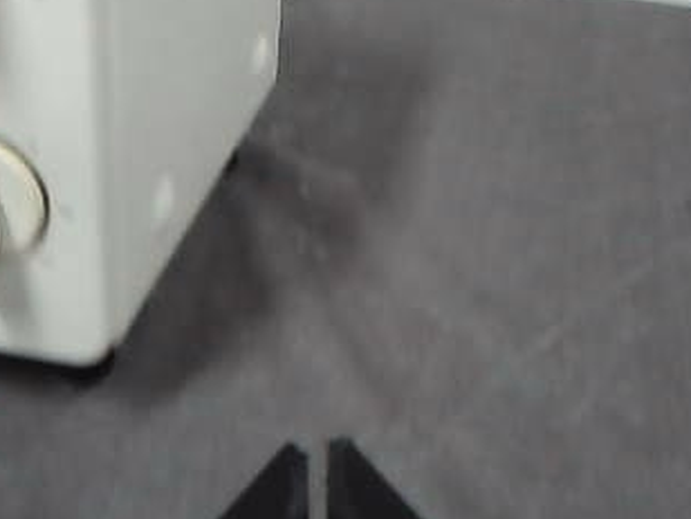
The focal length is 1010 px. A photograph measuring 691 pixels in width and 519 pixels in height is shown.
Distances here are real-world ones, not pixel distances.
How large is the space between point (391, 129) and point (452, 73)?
8.3 cm

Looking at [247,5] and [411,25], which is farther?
[411,25]

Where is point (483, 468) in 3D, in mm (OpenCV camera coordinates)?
(40, 61, 299)

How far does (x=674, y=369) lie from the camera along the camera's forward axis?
346mm

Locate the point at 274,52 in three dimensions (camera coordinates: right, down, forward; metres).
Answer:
(-0.030, -0.086, 0.420)

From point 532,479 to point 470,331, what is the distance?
0.069 meters

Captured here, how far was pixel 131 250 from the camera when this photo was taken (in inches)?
10.97

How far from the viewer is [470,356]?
34.1 cm

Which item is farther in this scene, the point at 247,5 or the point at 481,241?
the point at 481,241

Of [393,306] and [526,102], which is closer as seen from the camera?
[393,306]

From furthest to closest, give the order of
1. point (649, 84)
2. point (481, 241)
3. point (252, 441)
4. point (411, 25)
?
point (411, 25) > point (649, 84) > point (481, 241) > point (252, 441)

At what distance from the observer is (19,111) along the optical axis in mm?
238

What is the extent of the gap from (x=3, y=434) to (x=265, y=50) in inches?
7.28

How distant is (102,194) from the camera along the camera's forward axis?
251mm

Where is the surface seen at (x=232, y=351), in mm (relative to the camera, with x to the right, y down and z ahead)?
(-37, 30, 331)

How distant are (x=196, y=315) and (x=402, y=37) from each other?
0.944ft

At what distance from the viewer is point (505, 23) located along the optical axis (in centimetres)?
61.2

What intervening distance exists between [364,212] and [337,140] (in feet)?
0.210

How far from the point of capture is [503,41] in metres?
0.589

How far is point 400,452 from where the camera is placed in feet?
0.985

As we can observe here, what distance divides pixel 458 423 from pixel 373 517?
218mm

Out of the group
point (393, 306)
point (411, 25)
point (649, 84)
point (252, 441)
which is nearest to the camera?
point (252, 441)

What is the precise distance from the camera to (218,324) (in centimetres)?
34.2
